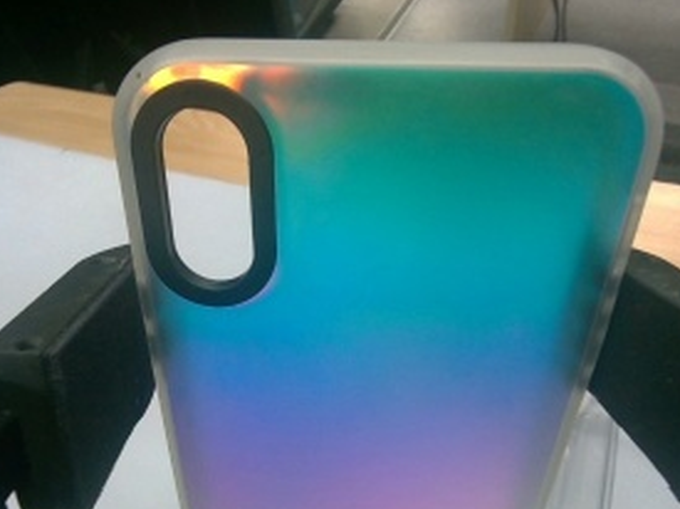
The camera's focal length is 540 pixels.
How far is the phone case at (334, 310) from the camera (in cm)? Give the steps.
Actual size: about 7.2 cm
Opposite edges: (142, 310), (612, 310)
Size in pixels = 612 - 142 = 470 px
Depth = focal length * actual size / size in pixels = 540 * 7.2 / 470 = 8.3 cm
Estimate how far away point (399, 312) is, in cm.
8.1
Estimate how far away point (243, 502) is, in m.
0.10
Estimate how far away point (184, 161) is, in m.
0.48
